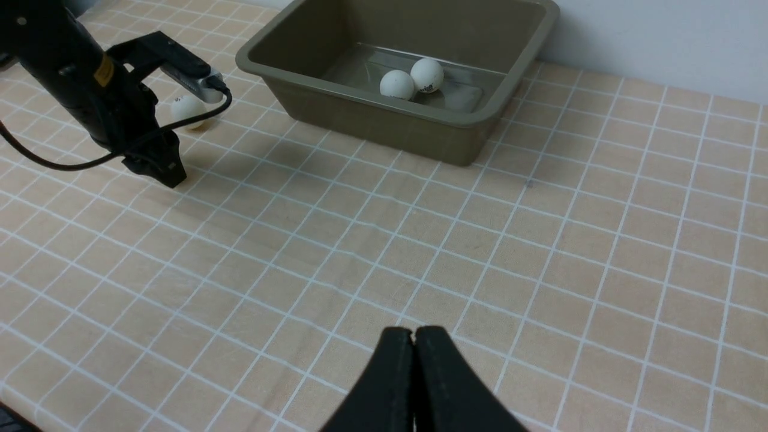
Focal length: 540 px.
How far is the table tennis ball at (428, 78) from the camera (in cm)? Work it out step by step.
True span: about 3.9 cm
Endpoints: (421, 59), (434, 91)
Apparent span = sqrt((434 - 421)^2 + (91 - 59)^2) = 35 px
Depth = focal length * true span / apparent span = 540 * 3.9 / 35 = 60.2 cm
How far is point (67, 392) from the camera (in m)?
0.459
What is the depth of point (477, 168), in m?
0.574
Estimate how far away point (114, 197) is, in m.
0.606
